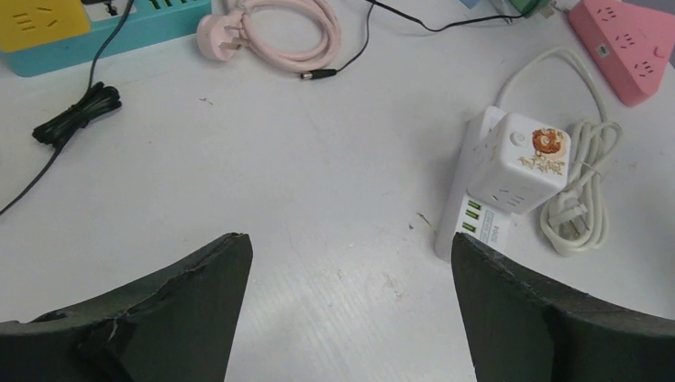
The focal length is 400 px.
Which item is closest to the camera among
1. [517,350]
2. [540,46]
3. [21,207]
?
[517,350]

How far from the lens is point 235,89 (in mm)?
342

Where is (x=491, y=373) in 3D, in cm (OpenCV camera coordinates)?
(4.1, 4.9, 10.5)

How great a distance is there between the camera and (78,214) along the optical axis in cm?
27.5

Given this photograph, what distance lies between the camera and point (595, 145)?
40.8 centimetres

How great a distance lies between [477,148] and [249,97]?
0.200 metres

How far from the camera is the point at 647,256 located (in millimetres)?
398

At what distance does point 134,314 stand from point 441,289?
0.287 m

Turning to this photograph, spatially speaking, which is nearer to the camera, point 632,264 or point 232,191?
point 232,191

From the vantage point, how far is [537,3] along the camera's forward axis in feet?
1.514

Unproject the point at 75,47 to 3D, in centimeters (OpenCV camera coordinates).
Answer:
(-19.0, -10.4, 29.4)

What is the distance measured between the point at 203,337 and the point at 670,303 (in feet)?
1.547

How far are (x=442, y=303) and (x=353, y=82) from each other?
0.707 feet

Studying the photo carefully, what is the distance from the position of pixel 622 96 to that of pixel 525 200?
0.289 m

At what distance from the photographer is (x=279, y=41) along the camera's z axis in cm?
37.2

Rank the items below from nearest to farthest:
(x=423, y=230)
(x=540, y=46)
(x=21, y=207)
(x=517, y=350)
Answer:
(x=517, y=350), (x=21, y=207), (x=423, y=230), (x=540, y=46)

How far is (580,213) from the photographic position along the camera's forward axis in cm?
34.5

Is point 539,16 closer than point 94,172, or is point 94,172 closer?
point 94,172

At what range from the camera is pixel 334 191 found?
334 millimetres

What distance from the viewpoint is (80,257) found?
10.48 inches

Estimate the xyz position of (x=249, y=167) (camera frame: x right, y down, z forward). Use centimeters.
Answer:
(-7.0, -1.9, 32.2)

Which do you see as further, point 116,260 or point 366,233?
point 366,233

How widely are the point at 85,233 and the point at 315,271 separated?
0.526 ft
